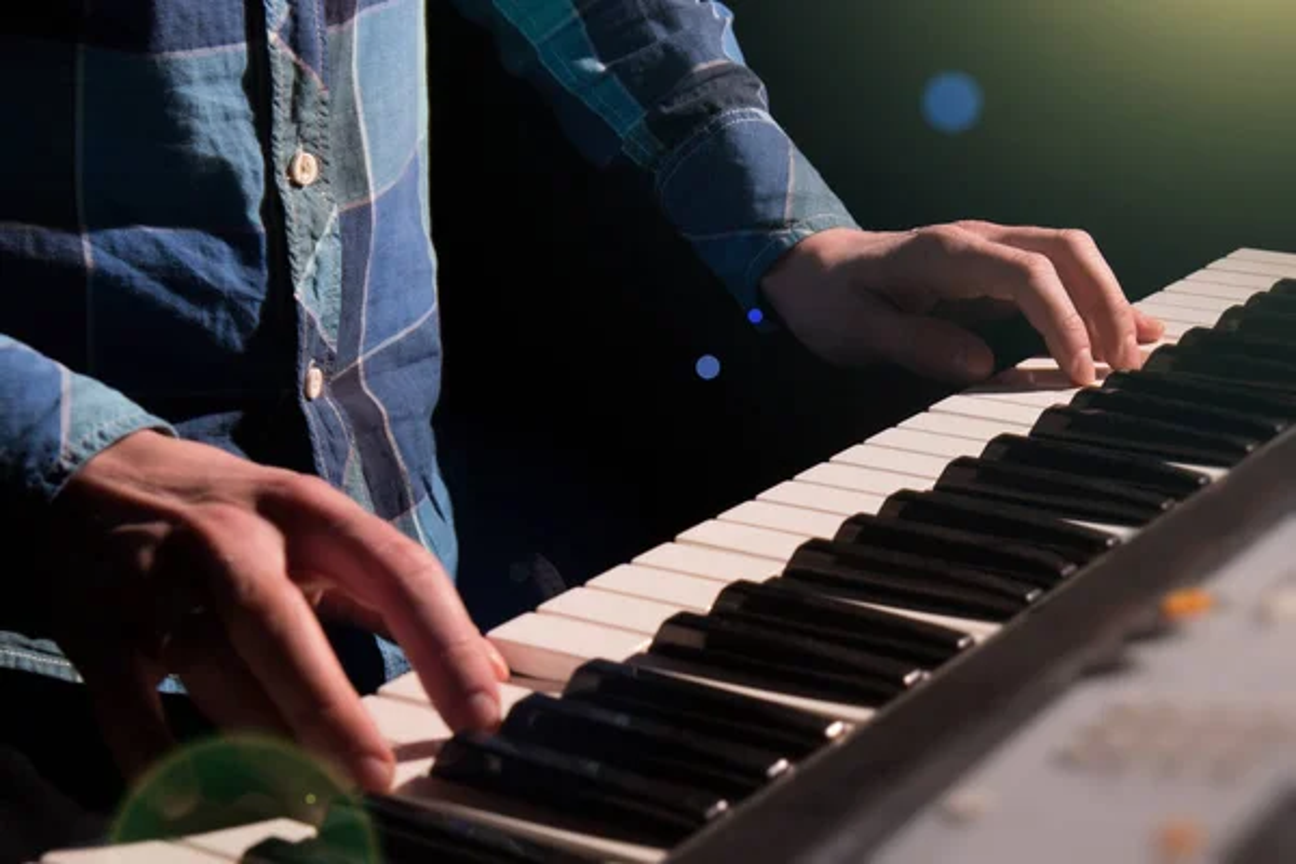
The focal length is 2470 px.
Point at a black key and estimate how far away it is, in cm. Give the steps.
Pixel: (577, 787)
Endpoints: (437, 754), (722, 815)
Apparent span = sqrt((722 - 437)**2 + (815 - 754)**2) = 291 px
Physical span ~ 8.3 cm
Distance = focal length * physical span / apparent span = 2470 * 8.3 / 291 = 70.5 cm
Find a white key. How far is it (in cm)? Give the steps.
Pixel: (590, 649)
Endpoints: (491, 631), (871, 713)
Apparent span = sqrt((871 - 491)**2 + (713 - 631)**2) = 389 px
Physical span ~ 12.5 cm
Distance = focal length * physical span / apparent span = 2470 * 12.5 / 389 = 79.4 cm
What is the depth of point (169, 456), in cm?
78.5
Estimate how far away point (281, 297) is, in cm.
104.8
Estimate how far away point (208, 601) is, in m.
0.739
